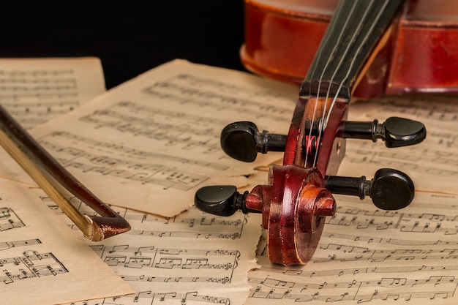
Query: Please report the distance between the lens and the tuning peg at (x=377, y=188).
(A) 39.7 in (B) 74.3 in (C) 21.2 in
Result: C
